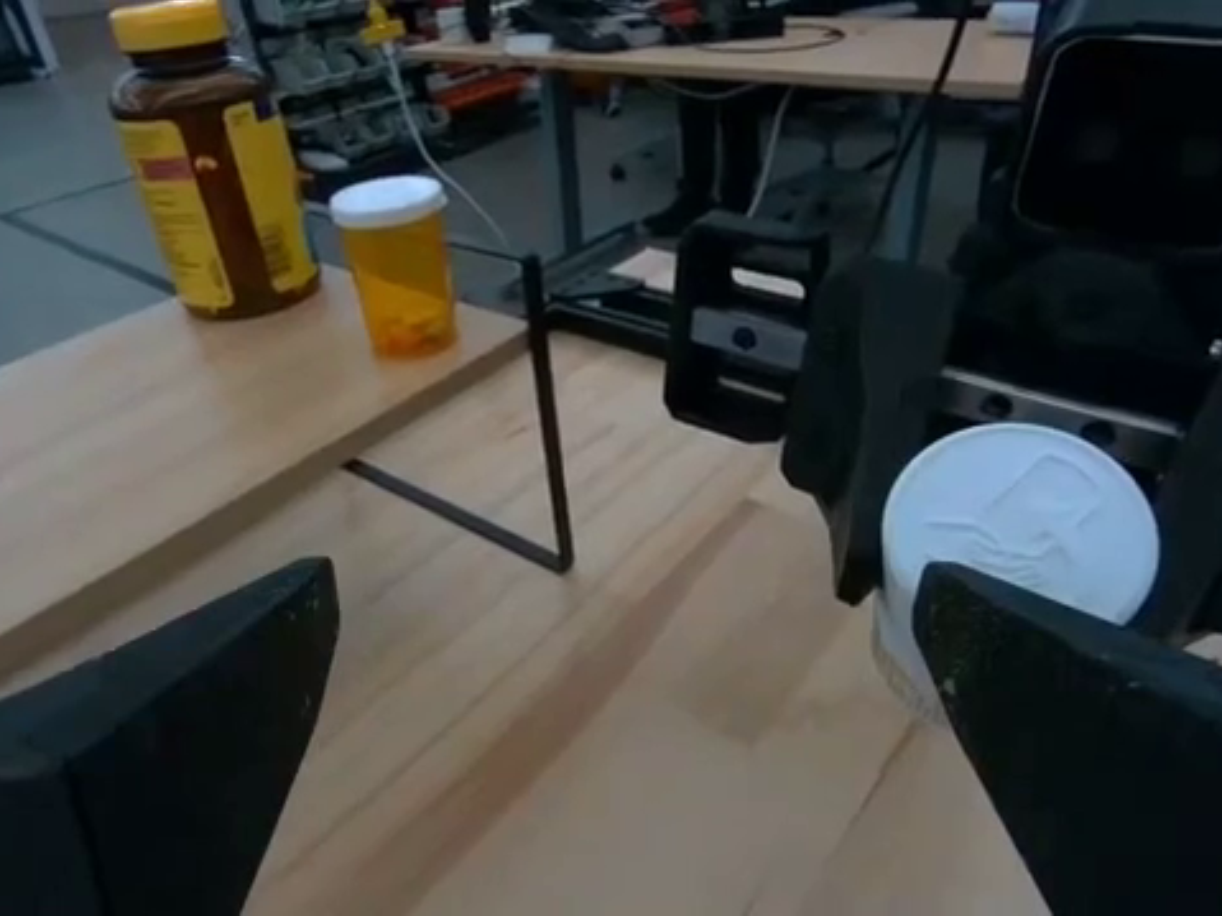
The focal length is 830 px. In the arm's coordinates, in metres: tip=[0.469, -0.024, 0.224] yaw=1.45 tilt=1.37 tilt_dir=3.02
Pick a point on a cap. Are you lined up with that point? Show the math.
Cap: at (1016, 529)
Going straight down, the gripper lands: below the picture
Gap right in the picture ≈ 0.059 m
Gap up in the picture ≈ 0.019 m
Picture right, in the arm's axes = (cos(yaw), sin(yaw)) = (cos(1.45), sin(1.45)) = (0.121, 0.993)
Picture up, in the arm's axes = (-sin(yaw), cos(yaw)) = (-0.993, 0.121)
Move = gap right × picture right + gap up × picture up = 0.059 × (0.121, 0.993) + 0.019 × (-0.993, 0.121) = (-0.012, 0.061) m
Goal = tip + move = (0.469, -0.024) + (-0.012, 0.061) = (0.457, 0.037) m
Distance to move = √((-0.012)² + 0.061²) = 0.062 m
Lined up (within 0.02 m)? 0.062 ≥ 0.02, so no
